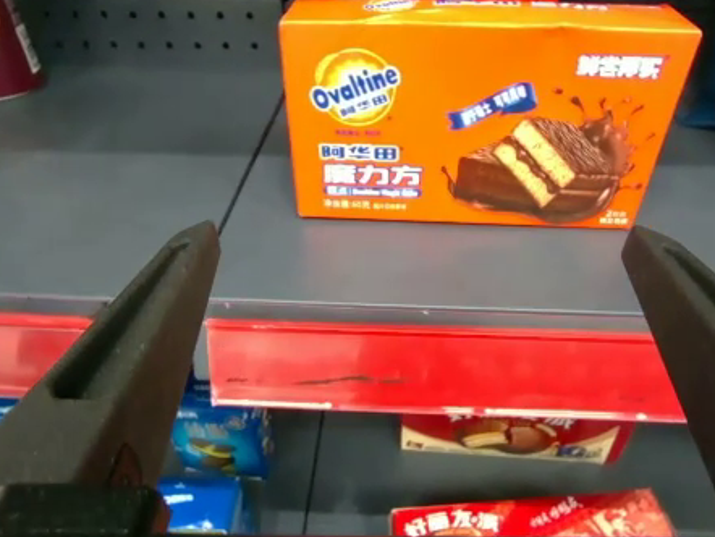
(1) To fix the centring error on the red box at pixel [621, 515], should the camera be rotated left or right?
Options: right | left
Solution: right
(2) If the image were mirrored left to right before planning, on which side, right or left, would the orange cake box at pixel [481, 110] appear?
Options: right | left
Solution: left
